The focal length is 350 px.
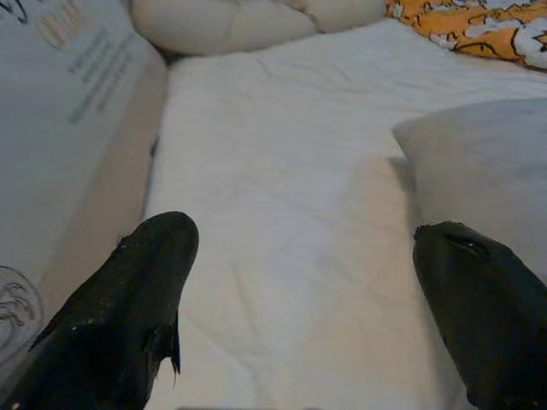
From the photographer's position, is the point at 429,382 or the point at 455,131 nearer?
the point at 429,382

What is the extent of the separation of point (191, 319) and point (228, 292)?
0.044 meters

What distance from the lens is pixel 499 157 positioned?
1.061 feet

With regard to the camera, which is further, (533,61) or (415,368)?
(533,61)

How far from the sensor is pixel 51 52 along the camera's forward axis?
0.441 m

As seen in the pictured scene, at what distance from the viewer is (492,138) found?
0.346 metres

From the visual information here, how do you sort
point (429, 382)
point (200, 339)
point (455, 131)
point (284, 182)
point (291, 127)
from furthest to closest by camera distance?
point (291, 127) > point (284, 182) > point (455, 131) > point (200, 339) > point (429, 382)

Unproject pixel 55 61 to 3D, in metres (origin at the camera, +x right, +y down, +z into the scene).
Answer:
(-0.275, -0.184, 0.441)

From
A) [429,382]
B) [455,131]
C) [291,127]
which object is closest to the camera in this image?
[429,382]

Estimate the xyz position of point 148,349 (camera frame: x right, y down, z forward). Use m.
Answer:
(-0.025, 0.028, 0.070)

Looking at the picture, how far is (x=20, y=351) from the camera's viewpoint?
25.1 cm

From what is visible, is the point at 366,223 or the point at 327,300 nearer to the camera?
the point at 327,300

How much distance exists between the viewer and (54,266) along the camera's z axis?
305mm

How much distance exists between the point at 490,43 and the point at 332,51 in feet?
1.128

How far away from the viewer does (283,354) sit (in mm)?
304

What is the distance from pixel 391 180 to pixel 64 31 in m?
0.497

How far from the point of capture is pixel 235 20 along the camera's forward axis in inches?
37.13

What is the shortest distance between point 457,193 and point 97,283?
0.336 metres

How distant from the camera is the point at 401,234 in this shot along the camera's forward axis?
0.396 meters

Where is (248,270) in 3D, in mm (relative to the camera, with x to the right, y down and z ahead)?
(-28, 68, 379)

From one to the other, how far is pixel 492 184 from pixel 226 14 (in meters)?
0.863

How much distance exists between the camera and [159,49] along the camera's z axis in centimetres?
94.5

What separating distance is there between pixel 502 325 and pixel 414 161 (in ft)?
1.219
